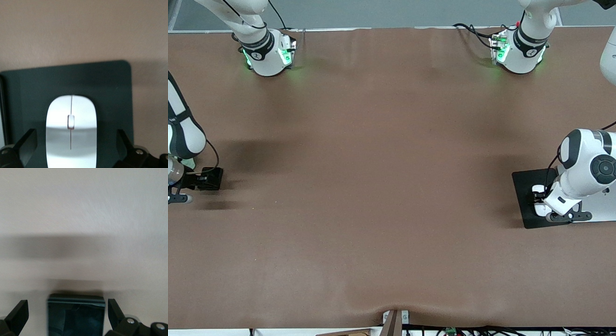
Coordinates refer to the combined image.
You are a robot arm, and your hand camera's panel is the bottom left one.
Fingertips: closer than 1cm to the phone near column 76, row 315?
No
